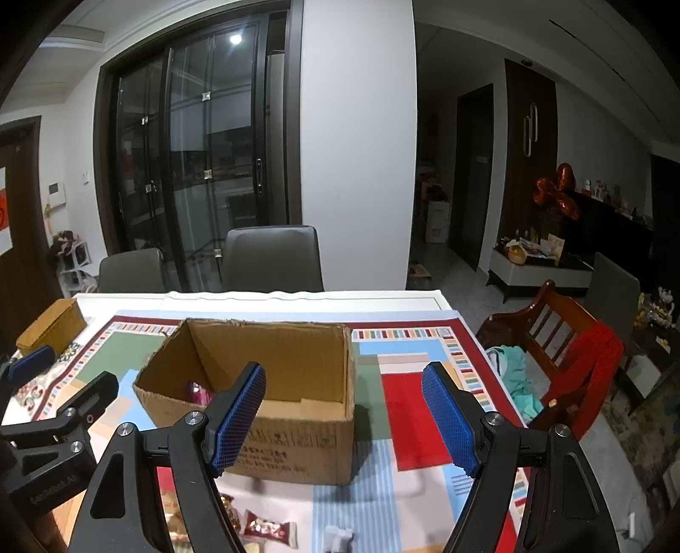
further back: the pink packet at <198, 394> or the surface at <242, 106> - The surface at <242, 106>
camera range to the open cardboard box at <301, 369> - 34.1 cm
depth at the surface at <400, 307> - 63.0 cm
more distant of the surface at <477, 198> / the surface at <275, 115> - The surface at <477, 198>
